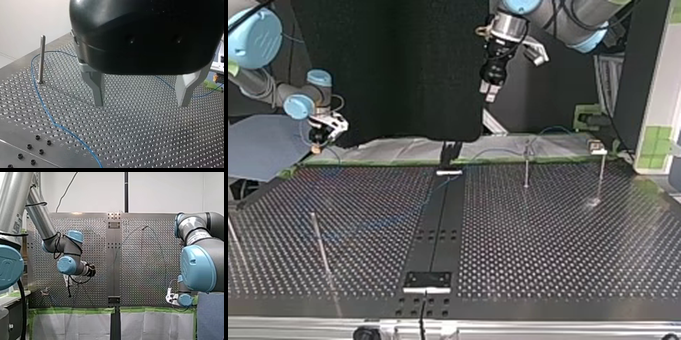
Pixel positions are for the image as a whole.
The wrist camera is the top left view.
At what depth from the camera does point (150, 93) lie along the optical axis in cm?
79.5

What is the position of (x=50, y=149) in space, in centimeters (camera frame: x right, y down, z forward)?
(-14.0, 15.0, 49.3)

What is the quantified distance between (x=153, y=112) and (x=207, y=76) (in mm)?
517

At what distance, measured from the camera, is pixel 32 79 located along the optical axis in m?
0.69

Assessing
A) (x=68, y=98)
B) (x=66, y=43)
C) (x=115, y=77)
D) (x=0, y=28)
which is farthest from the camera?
(x=0, y=28)

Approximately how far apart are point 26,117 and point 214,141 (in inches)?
22.02

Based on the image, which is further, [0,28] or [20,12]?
[0,28]

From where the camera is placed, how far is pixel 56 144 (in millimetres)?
508

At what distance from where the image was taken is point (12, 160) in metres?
0.45

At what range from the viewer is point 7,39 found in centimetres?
185.3

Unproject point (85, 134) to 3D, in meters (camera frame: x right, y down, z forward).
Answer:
(-0.068, 0.131, 0.556)

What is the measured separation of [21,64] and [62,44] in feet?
0.79

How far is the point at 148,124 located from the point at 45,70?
39.1cm

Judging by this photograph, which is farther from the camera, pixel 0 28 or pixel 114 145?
pixel 0 28

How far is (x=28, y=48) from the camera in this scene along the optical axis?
1.82m

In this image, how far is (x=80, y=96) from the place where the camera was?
680 millimetres

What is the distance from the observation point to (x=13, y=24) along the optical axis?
175.8cm

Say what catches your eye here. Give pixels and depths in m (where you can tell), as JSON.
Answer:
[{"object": "upright post", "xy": [42, 57], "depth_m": 0.641}, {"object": "blue cable", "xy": [43, 105]}]
